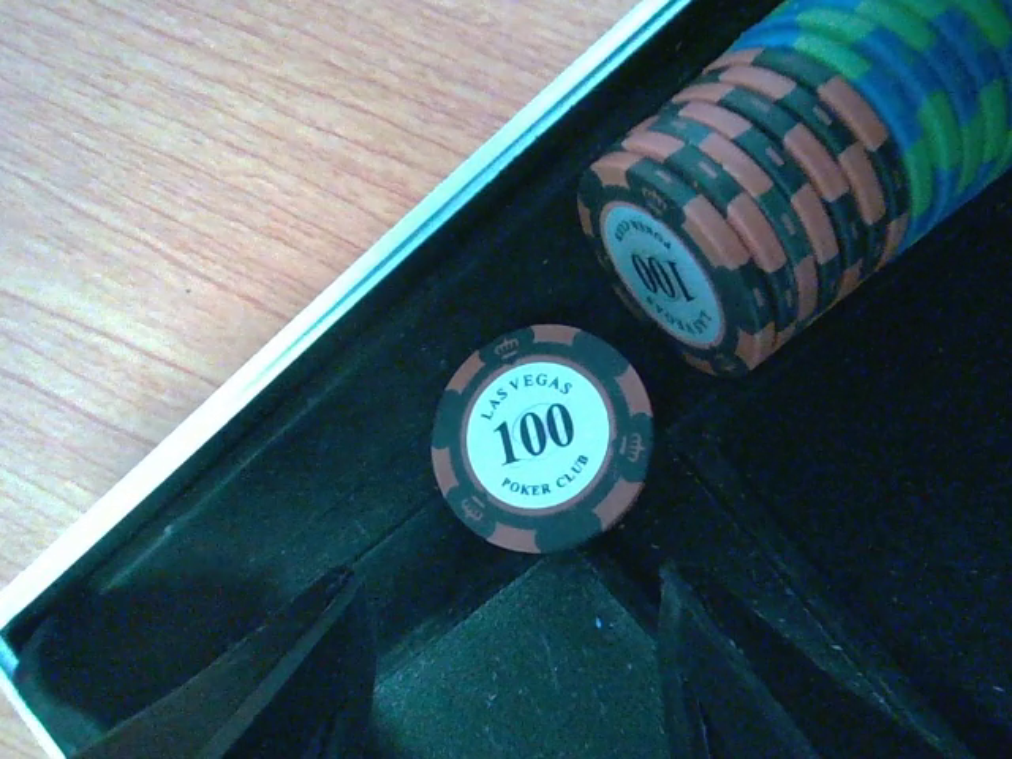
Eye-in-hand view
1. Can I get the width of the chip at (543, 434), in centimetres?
roughly 3.9 cm
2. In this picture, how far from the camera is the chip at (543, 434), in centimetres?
10.6 cm or so.
